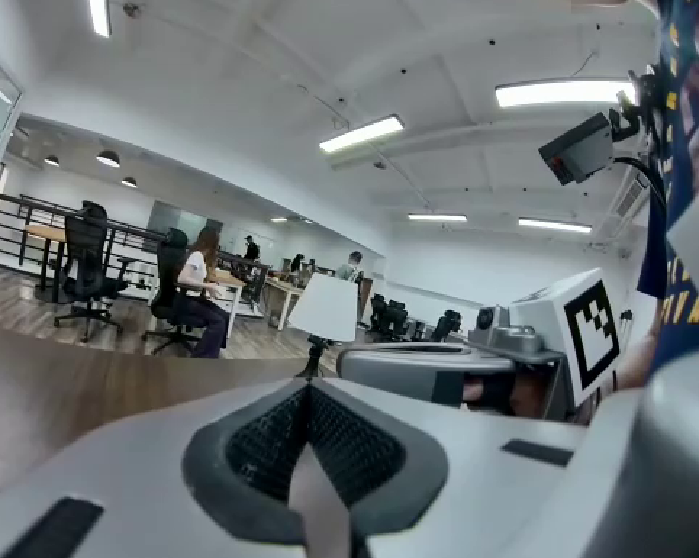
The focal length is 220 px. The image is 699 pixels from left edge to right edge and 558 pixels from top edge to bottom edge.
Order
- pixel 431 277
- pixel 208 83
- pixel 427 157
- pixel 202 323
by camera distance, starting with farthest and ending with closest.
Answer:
pixel 431 277
pixel 427 157
pixel 208 83
pixel 202 323

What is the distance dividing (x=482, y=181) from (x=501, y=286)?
231.7 cm

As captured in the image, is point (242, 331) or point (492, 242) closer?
point (242, 331)

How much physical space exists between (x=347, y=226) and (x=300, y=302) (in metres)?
4.562

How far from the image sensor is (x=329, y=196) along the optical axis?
4511 millimetres

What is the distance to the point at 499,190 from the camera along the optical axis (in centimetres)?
364.5

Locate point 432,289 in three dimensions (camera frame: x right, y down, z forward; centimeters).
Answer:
(210.1, 25.6, 550.0)

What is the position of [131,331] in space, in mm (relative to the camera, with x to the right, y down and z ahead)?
(-2135, 548, 1498)

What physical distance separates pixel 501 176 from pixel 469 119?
131.4cm

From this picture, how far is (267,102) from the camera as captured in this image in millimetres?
2693

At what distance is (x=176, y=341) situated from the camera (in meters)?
1.572

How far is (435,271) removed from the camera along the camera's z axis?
552.1 centimetres

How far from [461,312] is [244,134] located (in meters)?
5.729

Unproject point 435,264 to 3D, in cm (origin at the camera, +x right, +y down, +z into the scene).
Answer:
(220.0, -36.0, 554.7)

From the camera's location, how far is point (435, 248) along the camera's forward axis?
18.417 ft

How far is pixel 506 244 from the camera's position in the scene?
4.636 metres

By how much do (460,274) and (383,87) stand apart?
13.962 ft

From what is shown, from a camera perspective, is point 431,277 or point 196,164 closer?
point 196,164

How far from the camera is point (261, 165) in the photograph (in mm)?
3259

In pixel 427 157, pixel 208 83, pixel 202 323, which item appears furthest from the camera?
pixel 427 157

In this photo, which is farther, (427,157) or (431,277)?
(431,277)

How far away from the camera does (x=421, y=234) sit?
19.378 feet

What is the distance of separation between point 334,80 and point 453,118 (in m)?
1.663
